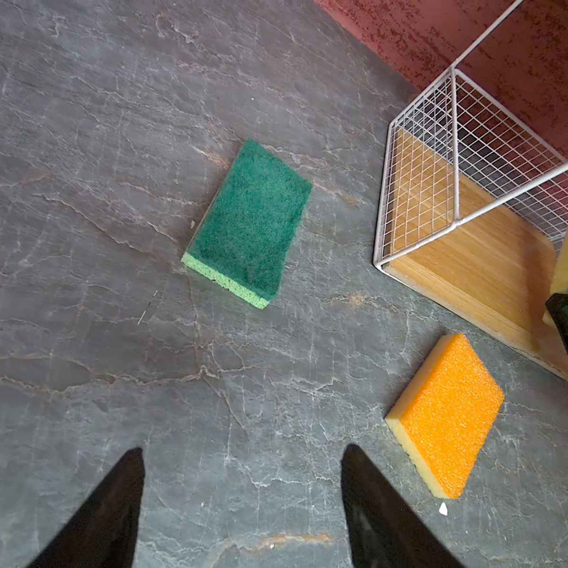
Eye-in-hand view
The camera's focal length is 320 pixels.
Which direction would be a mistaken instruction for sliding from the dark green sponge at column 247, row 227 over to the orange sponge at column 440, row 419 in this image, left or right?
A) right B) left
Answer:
B
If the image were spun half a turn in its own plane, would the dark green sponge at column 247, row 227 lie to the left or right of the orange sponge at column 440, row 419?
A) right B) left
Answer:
A
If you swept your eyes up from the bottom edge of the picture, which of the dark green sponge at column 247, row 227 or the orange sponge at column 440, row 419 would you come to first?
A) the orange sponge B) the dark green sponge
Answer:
A
